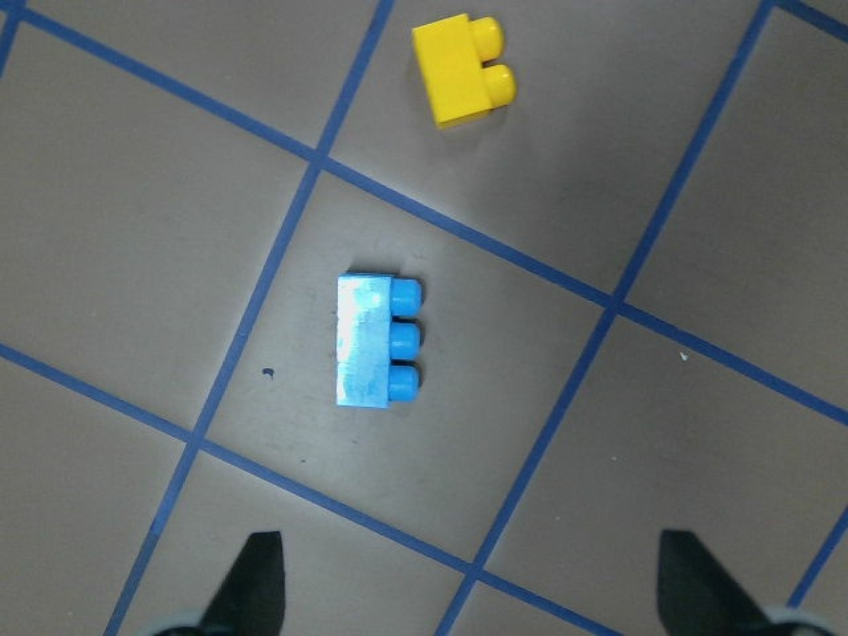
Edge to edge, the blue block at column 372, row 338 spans fifty-seven millimetres.
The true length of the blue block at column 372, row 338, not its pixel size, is ninety-four millimetres.
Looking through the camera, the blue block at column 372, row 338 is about four hundred twenty-nine millimetres away.
